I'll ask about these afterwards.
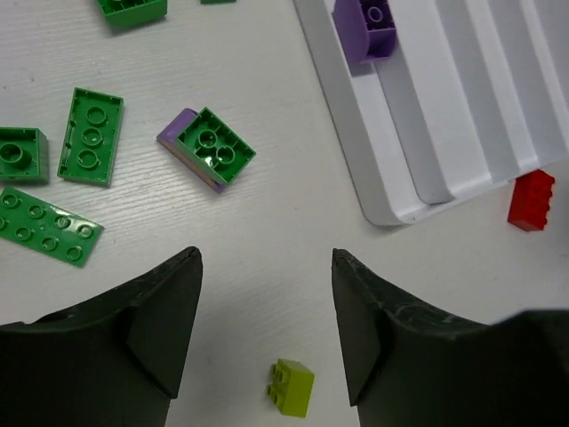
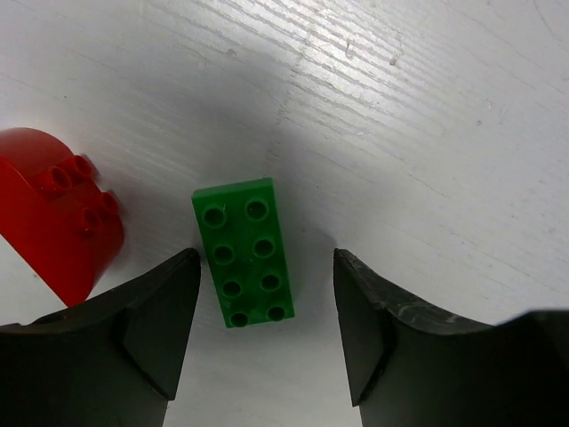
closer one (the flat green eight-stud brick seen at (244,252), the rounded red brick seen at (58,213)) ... rounded red brick
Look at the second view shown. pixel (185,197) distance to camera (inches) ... 6
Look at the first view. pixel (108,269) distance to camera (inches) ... 10
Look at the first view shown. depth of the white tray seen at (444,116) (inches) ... 14
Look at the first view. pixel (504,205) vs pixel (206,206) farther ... pixel (504,205)
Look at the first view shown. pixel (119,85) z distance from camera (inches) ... 10
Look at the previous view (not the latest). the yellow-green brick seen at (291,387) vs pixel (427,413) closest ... pixel (427,413)
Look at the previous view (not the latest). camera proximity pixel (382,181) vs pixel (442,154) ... pixel (382,181)
